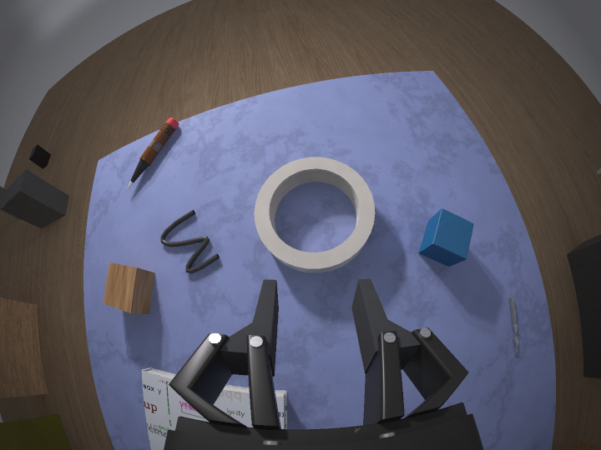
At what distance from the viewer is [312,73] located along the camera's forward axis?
1.454 metres

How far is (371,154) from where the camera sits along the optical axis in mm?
244

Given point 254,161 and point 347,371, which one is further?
point 254,161

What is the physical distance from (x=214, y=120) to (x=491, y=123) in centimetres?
174.5

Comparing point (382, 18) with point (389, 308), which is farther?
point (382, 18)

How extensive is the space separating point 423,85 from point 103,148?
2.177 metres

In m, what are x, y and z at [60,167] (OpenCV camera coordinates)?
(-2.328, -0.563, 1.553)

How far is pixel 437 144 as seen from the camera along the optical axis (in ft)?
0.794

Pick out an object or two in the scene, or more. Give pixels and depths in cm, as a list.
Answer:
- marker (154, 147): 26.5 cm
- cube (446, 238): 17.5 cm
- block (128, 288): 19.2 cm

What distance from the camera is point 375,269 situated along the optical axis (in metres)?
0.207

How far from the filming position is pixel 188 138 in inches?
11.02

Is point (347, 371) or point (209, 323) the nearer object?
point (347, 371)

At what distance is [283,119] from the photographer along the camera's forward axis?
0.272 m

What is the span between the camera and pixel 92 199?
0.272 meters

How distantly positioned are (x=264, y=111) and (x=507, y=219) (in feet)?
1.022

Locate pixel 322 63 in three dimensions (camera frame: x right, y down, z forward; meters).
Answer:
(0.156, -1.137, 1.487)

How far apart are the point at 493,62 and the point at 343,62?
5.031 feet

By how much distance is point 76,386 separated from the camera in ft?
2.951
